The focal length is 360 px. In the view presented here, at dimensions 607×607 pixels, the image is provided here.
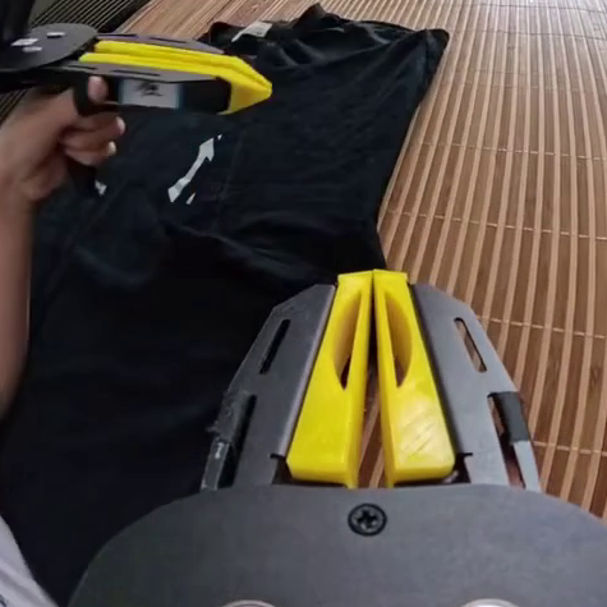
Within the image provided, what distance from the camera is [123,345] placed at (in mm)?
296

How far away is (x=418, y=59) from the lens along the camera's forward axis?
0.278 meters

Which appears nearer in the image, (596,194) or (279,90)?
(596,194)

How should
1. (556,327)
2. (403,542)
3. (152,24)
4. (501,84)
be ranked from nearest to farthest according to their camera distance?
1. (403,542)
2. (556,327)
3. (501,84)
4. (152,24)

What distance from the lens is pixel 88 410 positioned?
0.287m

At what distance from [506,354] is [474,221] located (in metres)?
0.091

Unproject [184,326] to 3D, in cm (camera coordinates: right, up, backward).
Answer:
(-9.1, -1.9, -27.5)

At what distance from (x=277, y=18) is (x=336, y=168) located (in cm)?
37.9

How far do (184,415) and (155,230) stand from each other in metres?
0.180

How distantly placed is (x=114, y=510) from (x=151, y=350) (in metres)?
0.132

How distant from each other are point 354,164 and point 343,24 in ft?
0.792

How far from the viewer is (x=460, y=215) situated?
0.220 meters

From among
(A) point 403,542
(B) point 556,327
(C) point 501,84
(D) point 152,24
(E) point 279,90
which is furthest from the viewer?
(D) point 152,24

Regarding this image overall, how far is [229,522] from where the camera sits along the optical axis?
0.051m

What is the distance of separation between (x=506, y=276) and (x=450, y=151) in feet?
0.370

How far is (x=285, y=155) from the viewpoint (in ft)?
0.985

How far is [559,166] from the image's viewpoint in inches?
7.79

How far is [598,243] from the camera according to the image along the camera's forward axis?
170mm

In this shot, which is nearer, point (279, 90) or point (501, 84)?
point (501, 84)

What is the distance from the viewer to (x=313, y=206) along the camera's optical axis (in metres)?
0.264

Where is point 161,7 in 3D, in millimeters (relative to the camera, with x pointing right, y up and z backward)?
(-491, 866, -833)

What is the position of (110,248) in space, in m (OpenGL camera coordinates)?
(-0.205, 0.050, -0.355)

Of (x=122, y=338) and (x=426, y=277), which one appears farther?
(x=122, y=338)
